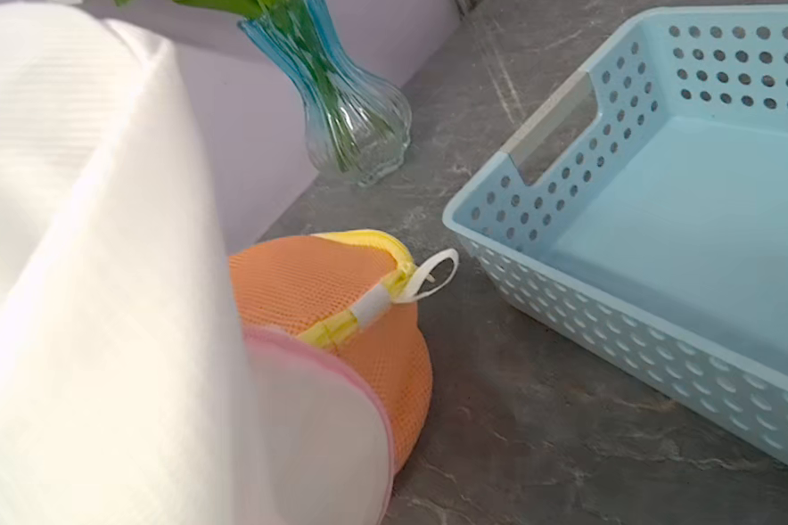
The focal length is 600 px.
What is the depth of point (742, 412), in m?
0.266
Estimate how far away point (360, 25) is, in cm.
79.9
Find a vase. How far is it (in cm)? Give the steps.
Location: (354, 107)
Endpoints: (271, 8), (389, 173)
Span in pixels = sqrt((389 - 271)**2 + (173 - 8)**2) = 203 px
Actual span ~ 18.9 cm
Distance from the camera = focal length * actual span / span in pixels = 600 * 18.9 / 203 = 55.9 cm
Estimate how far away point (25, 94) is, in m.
0.085
